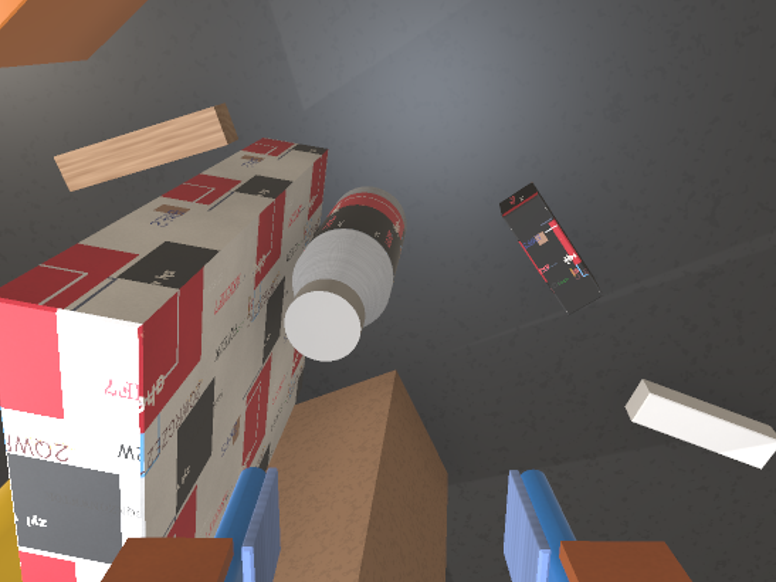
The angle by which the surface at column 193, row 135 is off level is 0 degrees.
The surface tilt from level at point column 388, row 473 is 90 degrees.
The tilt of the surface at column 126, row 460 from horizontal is 0 degrees.
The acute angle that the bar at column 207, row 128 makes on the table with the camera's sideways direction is 16 degrees.
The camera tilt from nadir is 23 degrees.
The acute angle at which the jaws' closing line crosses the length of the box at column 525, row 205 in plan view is 53 degrees.
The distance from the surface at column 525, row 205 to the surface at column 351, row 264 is 0.115m.
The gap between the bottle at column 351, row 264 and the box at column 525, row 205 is 0.053m.
